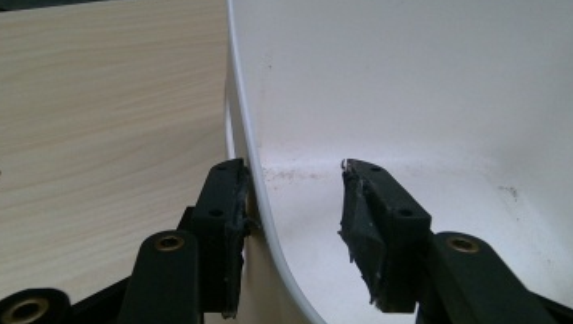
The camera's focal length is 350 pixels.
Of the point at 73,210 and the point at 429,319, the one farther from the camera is the point at 73,210.
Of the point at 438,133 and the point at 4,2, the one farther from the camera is the point at 4,2.
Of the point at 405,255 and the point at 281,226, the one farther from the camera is the point at 281,226.
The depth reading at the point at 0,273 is nineteen centimetres.
